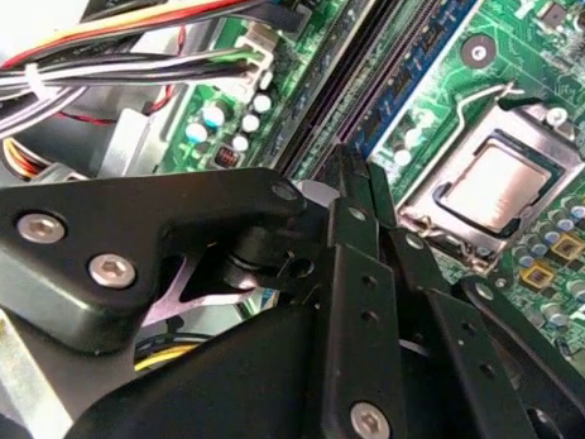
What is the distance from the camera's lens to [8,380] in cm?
7.6

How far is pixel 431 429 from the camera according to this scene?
78mm

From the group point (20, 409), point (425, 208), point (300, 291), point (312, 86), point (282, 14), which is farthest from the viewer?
point (425, 208)

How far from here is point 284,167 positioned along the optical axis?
0.635 ft

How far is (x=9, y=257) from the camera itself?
70 mm

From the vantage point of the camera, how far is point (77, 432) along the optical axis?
0.192ft

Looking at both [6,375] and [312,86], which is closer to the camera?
[6,375]

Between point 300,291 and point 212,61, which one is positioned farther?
point 212,61

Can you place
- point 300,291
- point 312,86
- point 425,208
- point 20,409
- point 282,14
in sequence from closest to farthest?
point 20,409
point 300,291
point 282,14
point 312,86
point 425,208

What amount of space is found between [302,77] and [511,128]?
7.8cm

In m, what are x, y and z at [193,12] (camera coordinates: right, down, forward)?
(-0.024, -0.051, 0.124)

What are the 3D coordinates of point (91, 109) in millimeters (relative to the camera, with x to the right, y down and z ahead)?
(-83, -46, 210)

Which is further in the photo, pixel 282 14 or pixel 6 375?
pixel 282 14

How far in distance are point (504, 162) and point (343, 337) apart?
13.6cm

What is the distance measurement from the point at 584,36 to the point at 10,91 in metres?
0.177

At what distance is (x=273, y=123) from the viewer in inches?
7.11

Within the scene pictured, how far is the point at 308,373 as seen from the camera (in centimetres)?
7.7

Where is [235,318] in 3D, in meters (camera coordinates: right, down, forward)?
(-0.029, 0.051, 0.263)

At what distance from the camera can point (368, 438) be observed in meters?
0.063

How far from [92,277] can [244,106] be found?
121 mm

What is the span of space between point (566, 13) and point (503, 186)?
0.211ft

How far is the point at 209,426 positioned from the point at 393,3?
0.469ft

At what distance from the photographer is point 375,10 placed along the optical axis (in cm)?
16.0
